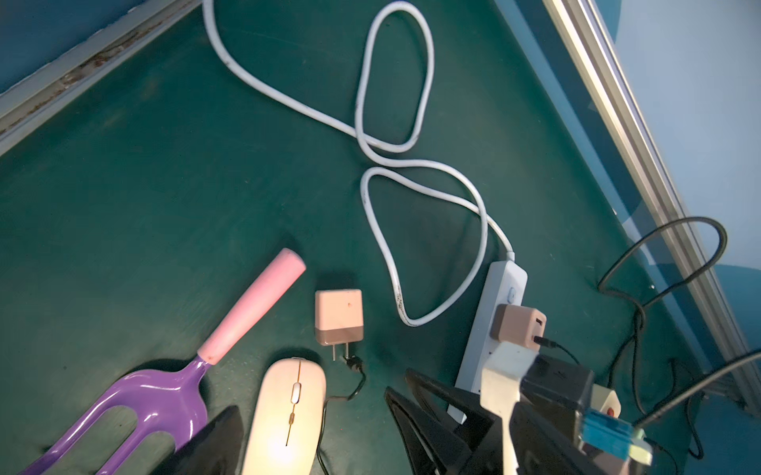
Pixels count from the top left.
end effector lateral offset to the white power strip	15.7 centimeters to the right.
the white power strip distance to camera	31.9 centimeters.
